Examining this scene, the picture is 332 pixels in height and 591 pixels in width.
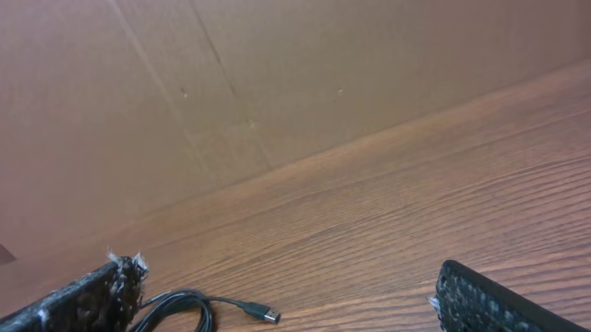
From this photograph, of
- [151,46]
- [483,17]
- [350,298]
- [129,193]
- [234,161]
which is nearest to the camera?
[350,298]

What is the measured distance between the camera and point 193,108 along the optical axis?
622 mm

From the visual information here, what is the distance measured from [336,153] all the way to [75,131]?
1.907 feet

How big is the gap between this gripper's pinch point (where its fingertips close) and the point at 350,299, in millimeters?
235

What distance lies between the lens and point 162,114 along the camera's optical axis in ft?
2.08

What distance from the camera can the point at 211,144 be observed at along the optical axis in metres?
0.66

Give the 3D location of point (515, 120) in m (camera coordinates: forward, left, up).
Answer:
(0.448, -0.337, 0.067)

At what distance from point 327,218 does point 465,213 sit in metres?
0.17

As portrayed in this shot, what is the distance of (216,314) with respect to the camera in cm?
35.7

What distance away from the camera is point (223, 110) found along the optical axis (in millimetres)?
620

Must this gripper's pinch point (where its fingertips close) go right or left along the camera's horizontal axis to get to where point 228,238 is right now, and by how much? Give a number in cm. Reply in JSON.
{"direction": "left", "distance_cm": 10.5}

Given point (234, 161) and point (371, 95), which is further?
point (234, 161)

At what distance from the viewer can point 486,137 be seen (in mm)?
443

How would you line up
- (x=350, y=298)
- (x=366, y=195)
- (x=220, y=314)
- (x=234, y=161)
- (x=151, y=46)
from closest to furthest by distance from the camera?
1. (x=350, y=298)
2. (x=220, y=314)
3. (x=366, y=195)
4. (x=151, y=46)
5. (x=234, y=161)

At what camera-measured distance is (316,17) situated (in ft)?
1.75

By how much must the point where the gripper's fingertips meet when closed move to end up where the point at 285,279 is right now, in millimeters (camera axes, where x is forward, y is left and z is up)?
(264, 8, -104)

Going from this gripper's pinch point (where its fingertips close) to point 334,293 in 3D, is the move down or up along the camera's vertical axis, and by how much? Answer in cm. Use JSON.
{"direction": "down", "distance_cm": 10.1}

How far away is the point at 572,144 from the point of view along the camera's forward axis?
1.177ft

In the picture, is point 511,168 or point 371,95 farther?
point 371,95

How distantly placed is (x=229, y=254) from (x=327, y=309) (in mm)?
200

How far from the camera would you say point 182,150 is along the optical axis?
66.7 cm

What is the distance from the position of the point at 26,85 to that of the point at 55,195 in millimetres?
275

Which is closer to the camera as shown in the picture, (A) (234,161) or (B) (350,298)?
(B) (350,298)

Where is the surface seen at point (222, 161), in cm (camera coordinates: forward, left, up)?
(67.1, 15.8, 0.6)

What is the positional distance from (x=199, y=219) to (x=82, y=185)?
1.174 feet

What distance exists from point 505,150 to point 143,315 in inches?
21.24

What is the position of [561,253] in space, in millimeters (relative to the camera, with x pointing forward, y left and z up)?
(253, -230, -76)
